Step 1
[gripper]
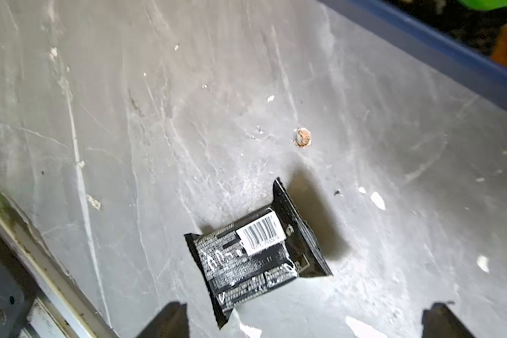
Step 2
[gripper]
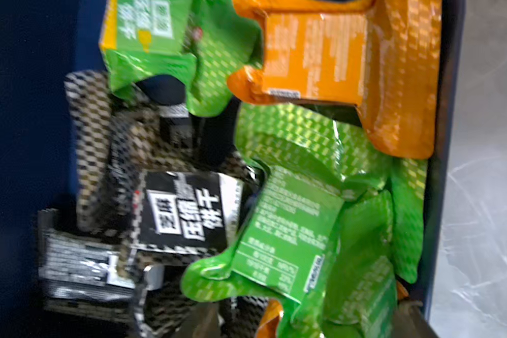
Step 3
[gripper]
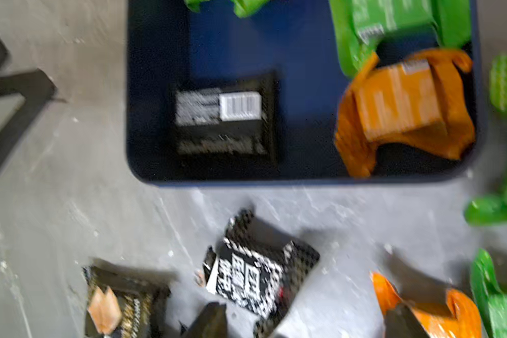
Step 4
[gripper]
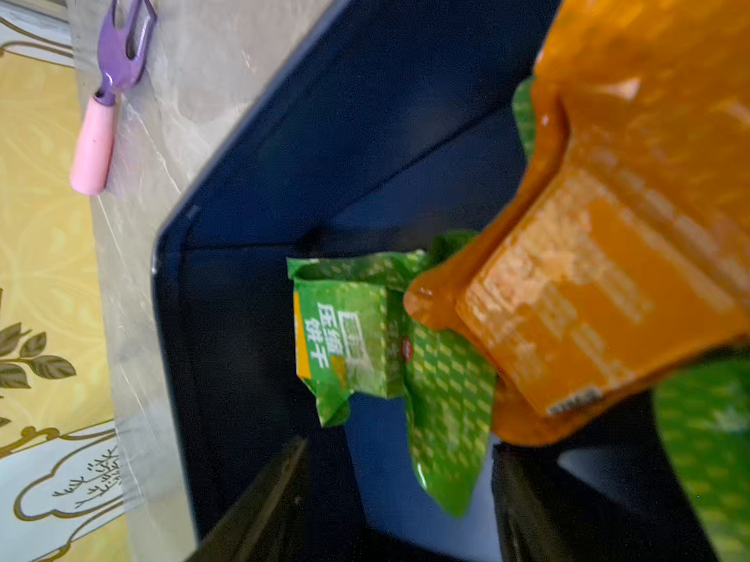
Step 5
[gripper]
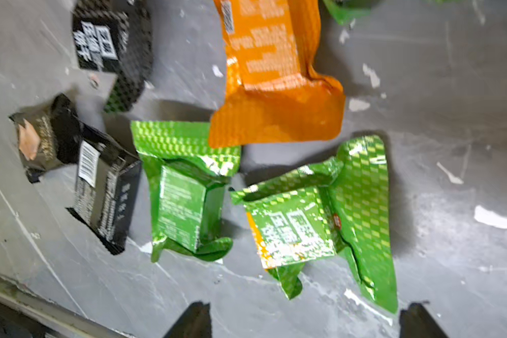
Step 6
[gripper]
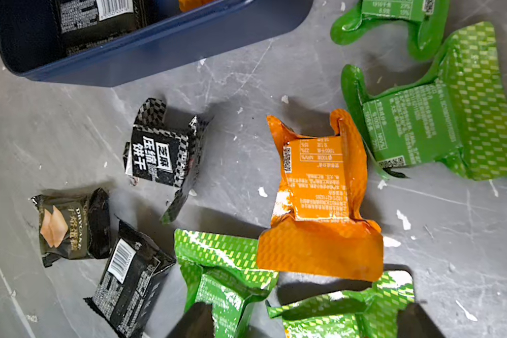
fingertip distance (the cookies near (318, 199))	4 inches
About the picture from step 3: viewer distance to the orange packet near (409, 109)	7 inches
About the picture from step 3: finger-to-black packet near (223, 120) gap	6 inches
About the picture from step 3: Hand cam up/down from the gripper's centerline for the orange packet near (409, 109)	up
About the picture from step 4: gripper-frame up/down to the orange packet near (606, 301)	up by 2 inches
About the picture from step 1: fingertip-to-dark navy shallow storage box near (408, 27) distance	4 inches
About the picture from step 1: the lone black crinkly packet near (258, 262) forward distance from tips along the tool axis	3 inches
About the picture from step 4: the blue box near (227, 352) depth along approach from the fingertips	1 inch
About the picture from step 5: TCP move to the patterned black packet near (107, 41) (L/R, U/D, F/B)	left by 4 inches, up by 2 inches and forward by 5 inches
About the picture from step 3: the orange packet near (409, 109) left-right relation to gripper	right
